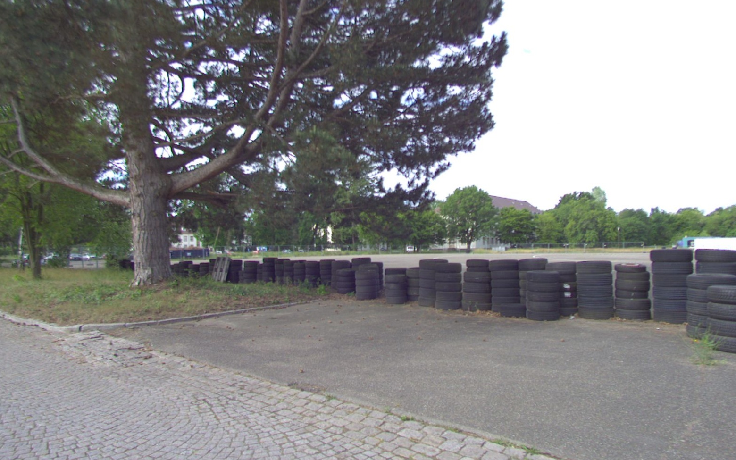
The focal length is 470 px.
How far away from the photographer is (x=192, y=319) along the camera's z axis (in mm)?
10128

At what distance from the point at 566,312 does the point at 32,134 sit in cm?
1984

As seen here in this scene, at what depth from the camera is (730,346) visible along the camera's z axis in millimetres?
5726

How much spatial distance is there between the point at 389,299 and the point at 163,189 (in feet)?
23.1

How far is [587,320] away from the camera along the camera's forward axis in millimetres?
9108

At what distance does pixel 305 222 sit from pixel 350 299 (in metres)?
3.23

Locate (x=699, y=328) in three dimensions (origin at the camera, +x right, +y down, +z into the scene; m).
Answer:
(4.91, 1.42, 6.90)

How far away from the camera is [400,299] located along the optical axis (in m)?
12.3

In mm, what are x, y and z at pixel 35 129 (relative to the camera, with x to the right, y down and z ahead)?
(-12106, -3531, 17300)

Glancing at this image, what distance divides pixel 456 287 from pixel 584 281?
9.21ft

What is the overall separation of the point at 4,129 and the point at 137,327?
16.0 meters

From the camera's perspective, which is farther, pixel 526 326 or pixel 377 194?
pixel 377 194

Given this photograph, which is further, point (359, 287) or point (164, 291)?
point (359, 287)

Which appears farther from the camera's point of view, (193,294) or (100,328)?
(193,294)

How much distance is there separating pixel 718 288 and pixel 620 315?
8.72 feet

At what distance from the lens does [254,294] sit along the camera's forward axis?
12.6m

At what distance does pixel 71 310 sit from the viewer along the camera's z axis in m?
10.6

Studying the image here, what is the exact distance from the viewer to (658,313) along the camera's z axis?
337 inches

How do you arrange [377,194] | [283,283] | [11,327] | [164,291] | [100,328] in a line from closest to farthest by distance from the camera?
1. [100,328]
2. [11,327]
3. [164,291]
4. [283,283]
5. [377,194]

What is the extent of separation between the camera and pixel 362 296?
1332 centimetres

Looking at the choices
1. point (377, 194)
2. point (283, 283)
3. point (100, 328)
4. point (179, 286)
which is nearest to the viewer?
point (100, 328)

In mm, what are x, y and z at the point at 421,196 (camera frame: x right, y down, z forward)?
(1889, -1143, 16800)

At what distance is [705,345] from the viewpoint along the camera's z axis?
260 inches
